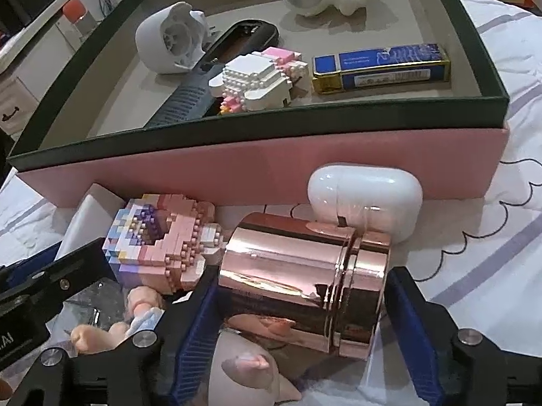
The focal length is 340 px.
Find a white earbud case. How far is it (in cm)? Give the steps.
Position in the image: (364, 198)
Opposite edges: (309, 180), (419, 213)
Size in the image = √((419 − 309)² + (213 − 180)²) = 115 px
True size ≈ 4.2 cm
Distance from the camera = focal length × true size ÷ size in the image = 340 × 4.2 ÷ 115 = 12.4 cm
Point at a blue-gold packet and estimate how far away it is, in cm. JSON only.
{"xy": [381, 68], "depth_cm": 17.4}
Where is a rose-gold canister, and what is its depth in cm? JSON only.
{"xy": [300, 280], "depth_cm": 10.0}
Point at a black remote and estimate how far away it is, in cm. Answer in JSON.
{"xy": [223, 51], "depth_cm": 22.1}
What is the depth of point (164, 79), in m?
0.24
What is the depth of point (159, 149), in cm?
13.4
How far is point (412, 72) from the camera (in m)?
0.17
